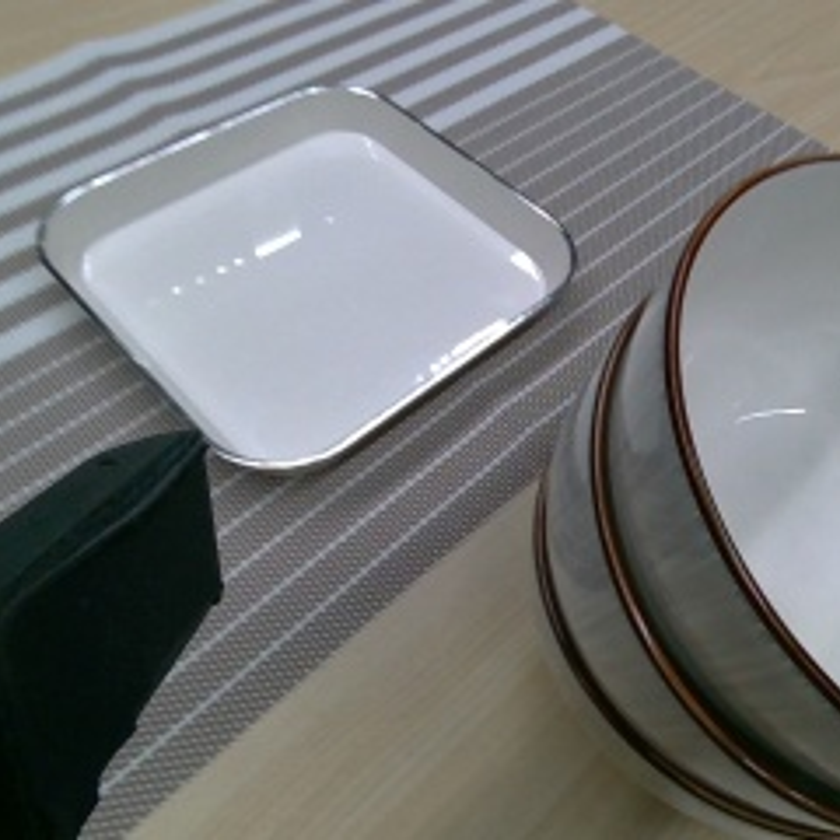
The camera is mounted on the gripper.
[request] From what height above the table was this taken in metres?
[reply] The camera is at 0.215 metres.
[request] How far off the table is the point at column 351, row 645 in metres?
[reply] Its height is 0.000 metres.
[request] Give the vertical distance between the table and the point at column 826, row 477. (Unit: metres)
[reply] Its height is 0.067 metres.
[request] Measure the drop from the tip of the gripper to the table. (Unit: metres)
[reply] The tips are 0.118 metres up.
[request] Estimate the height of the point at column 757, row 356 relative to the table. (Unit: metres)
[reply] Its height is 0.089 metres.
